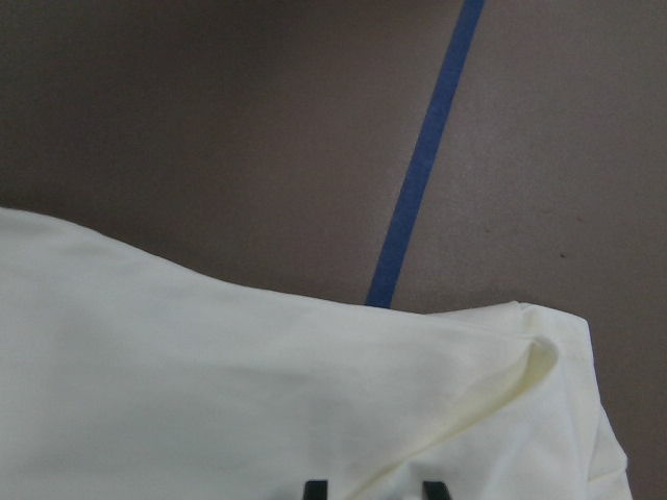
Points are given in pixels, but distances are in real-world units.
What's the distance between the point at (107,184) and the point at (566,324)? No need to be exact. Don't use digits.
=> nineteen centimetres
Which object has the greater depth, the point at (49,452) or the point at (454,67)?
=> the point at (454,67)
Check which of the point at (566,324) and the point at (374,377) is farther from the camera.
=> the point at (566,324)
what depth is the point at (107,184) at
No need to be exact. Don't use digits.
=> eighteen centimetres
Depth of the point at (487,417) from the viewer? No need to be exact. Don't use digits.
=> sixteen centimetres
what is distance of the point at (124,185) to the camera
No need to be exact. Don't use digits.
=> eighteen centimetres
